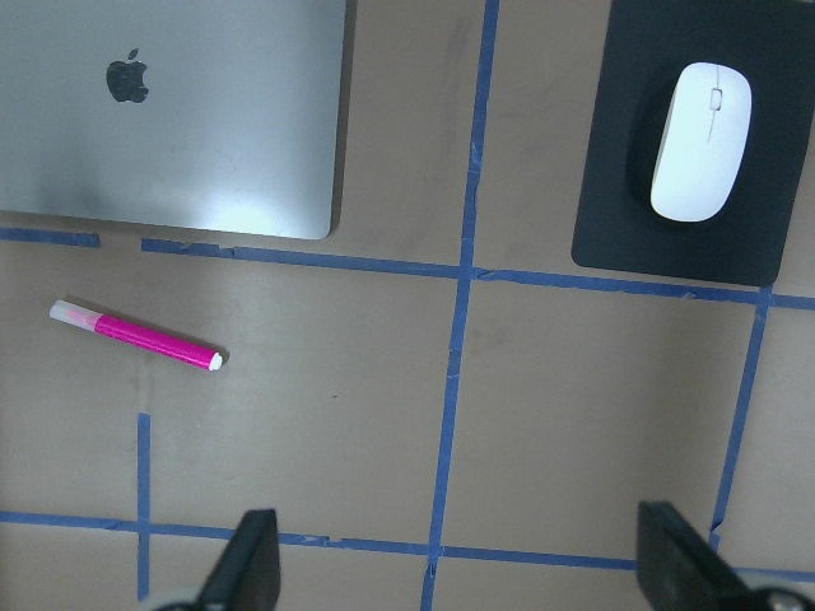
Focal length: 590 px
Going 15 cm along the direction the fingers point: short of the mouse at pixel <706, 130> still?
Yep.
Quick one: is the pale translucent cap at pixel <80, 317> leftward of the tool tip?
Yep.
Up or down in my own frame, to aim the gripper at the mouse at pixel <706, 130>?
Up.
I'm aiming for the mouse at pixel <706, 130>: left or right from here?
Right.
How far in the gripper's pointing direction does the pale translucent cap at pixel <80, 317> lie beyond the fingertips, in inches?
11.8 in.
